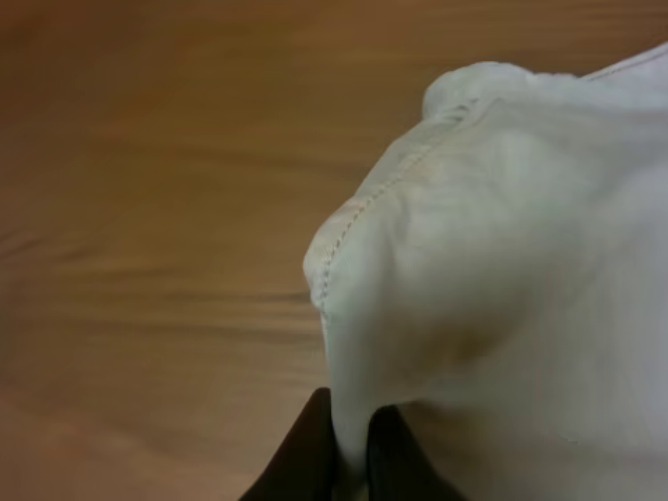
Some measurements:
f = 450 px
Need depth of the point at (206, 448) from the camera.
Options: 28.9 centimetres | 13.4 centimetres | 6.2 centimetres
28.9 centimetres
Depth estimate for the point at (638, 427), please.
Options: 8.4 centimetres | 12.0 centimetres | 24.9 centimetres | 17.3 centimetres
24.9 centimetres
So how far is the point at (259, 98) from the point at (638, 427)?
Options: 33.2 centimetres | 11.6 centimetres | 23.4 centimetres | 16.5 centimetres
33.2 centimetres
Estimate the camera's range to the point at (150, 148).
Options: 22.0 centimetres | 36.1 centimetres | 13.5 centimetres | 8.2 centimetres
36.1 centimetres
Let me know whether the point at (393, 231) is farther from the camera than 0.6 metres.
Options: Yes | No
No
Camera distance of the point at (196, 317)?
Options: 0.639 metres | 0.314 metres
0.314 metres
